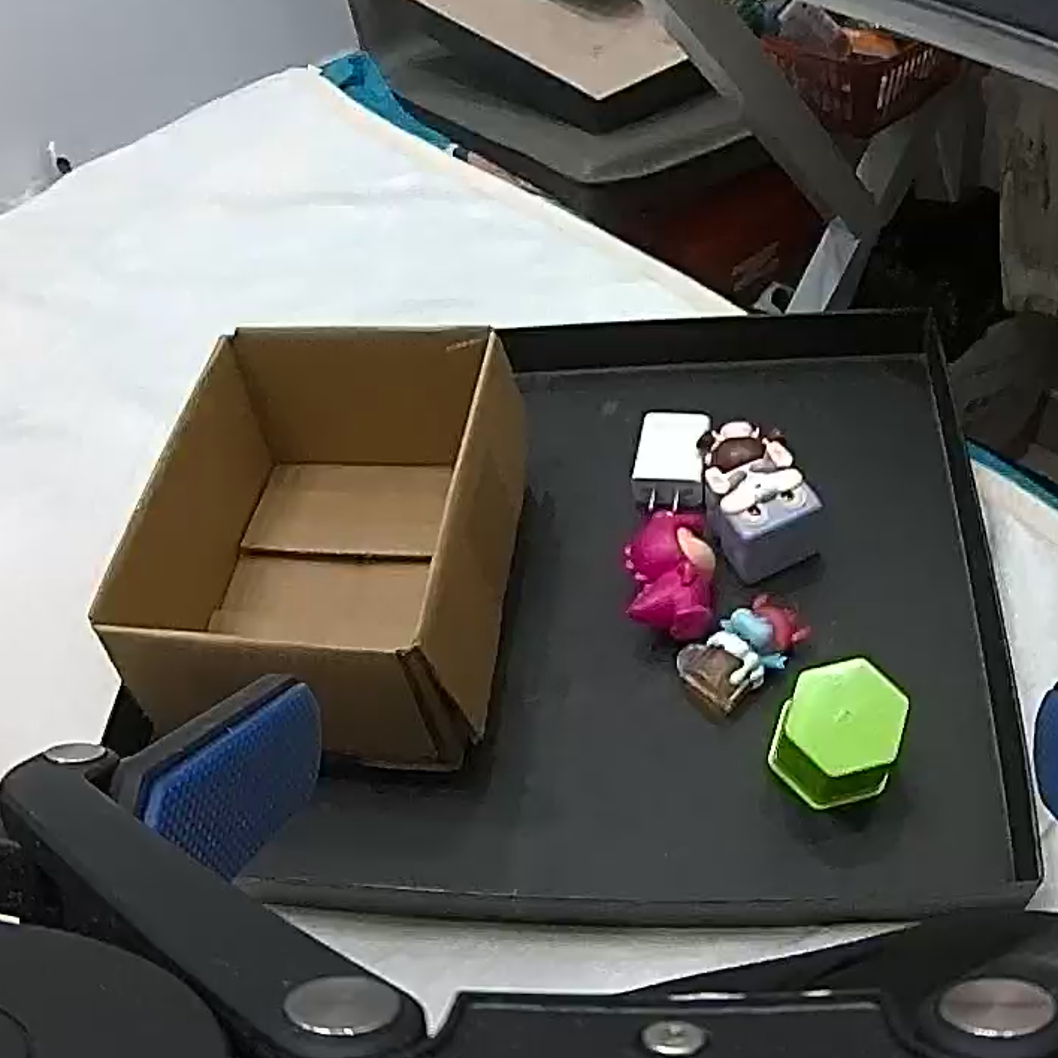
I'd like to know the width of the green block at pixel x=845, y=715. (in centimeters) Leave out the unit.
4.8
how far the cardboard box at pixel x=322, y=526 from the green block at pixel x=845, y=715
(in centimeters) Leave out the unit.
29.2
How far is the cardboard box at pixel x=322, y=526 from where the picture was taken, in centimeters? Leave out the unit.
55.6
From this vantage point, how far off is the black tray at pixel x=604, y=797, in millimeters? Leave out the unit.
447
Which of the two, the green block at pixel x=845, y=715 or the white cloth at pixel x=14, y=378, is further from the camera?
white cloth
